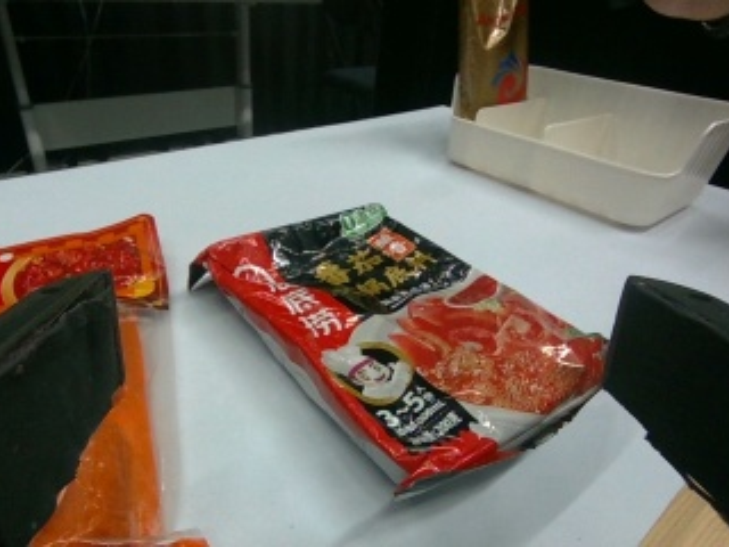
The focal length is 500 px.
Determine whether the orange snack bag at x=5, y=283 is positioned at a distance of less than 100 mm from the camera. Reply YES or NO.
NO.

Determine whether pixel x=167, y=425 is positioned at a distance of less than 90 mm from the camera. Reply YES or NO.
NO.

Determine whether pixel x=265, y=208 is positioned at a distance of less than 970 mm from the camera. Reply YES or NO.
YES.

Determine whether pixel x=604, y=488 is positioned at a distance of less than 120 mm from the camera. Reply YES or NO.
NO.

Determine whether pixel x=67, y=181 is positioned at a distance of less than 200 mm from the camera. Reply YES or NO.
NO.

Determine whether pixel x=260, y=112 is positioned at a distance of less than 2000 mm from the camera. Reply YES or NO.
NO.

